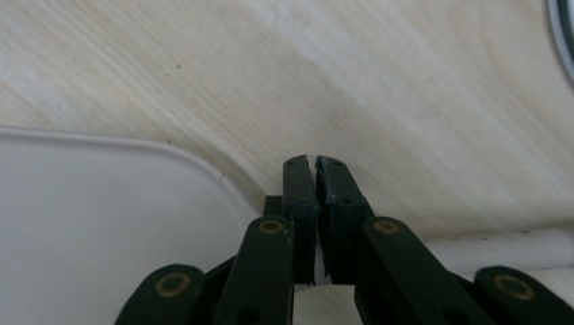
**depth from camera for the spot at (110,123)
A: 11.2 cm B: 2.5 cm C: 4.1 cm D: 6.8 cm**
A

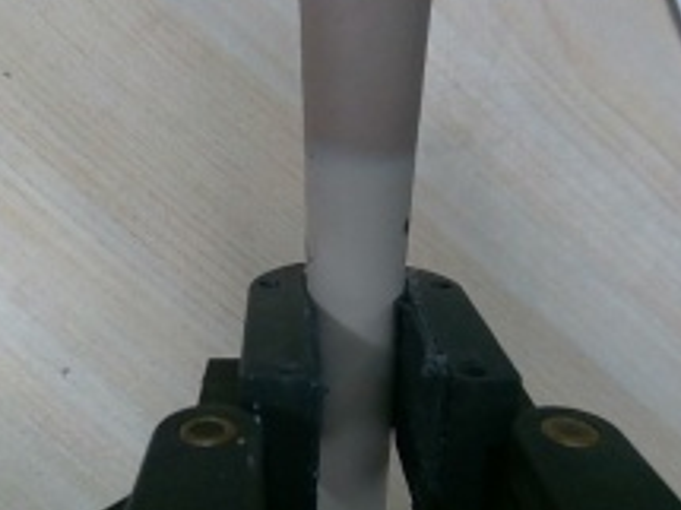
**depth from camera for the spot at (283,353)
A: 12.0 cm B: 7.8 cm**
B

